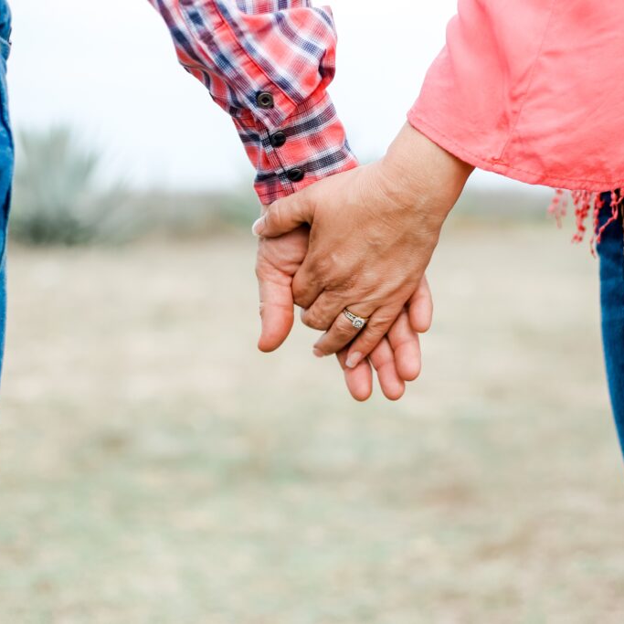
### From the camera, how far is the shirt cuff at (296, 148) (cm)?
117.6 centimetres

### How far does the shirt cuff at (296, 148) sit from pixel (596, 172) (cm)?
27.5 centimetres

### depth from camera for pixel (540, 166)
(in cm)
100.2 centimetres

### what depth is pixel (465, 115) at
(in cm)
101.6 centimetres

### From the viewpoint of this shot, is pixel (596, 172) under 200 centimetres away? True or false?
True

